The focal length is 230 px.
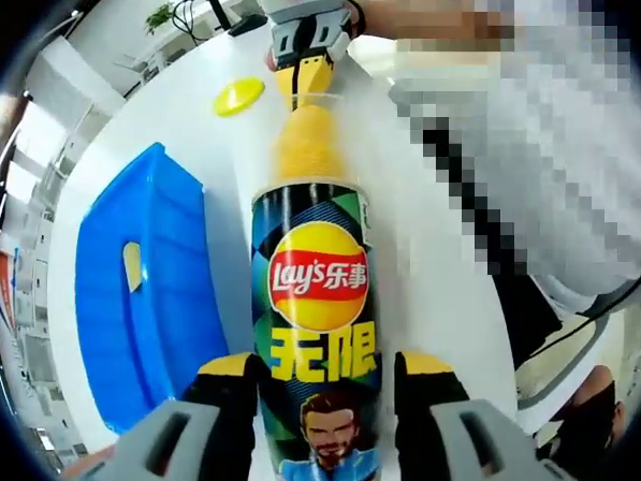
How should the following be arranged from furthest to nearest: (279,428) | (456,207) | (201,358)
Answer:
(456,207) > (201,358) > (279,428)

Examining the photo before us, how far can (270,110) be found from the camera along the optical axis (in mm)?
214

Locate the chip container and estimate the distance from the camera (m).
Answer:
[316, 308], 0.088 m

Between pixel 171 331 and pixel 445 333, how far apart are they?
173 millimetres

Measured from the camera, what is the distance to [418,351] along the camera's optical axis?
0.13 metres

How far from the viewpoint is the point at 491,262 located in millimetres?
131

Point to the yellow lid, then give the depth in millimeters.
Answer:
(238, 96), 230 millimeters

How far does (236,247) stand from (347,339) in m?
0.12

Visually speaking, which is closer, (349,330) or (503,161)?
(349,330)

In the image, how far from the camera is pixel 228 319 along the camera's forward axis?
0.528ft

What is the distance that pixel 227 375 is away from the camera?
0.07 metres

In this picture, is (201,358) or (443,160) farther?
(443,160)

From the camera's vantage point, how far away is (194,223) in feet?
0.56

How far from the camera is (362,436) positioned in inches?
2.78

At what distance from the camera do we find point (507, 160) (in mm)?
148

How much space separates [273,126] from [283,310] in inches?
7.39

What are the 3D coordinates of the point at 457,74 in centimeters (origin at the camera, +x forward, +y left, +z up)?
(18.9, -17.2, 21.3)

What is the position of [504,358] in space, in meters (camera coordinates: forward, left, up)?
(0.109, -0.137, -0.086)

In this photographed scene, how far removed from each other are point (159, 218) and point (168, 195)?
0.03 metres

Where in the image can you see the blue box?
(141, 297)
